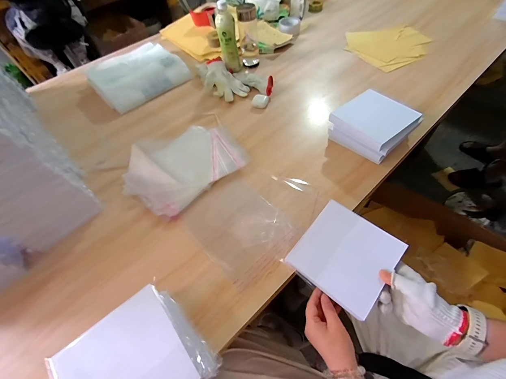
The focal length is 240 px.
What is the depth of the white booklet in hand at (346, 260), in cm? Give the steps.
Endpoints: (301, 236), (383, 288)
Physical size ≈ 16.9 cm
Apparent size = √((383 − 301)² + (288 − 236)²) = 97 px
Depth = focal length × physical size ÷ apparent size = 240 × 16.9 ÷ 97 = 41.8 cm
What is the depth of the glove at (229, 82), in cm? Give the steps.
Endpoints: (207, 61), (243, 97)
Physical size ≈ 17.8 cm
Apparent size = √((243 − 207)² + (97 − 61)²) = 51 px
Depth = focal length × physical size ÷ apparent size = 240 × 17.8 ÷ 51 = 83.8 cm
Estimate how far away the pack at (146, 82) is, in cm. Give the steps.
Endpoints: (99, 95), (177, 55)
Physical size ≈ 32.7 cm
Apparent size = √((177 − 99)² + (95 − 55)²) = 88 px
Depth = focal length × physical size ÷ apparent size = 240 × 32.7 ÷ 88 = 89.2 cm
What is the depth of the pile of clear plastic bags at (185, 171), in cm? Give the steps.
Endpoints: (129, 194), (222, 127)
Physical size ≈ 30.7 cm
Apparent size = √((222 − 129)² + (194 − 127)²) = 115 px
Depth = focal length × physical size ÷ apparent size = 240 × 30.7 ÷ 115 = 64.1 cm
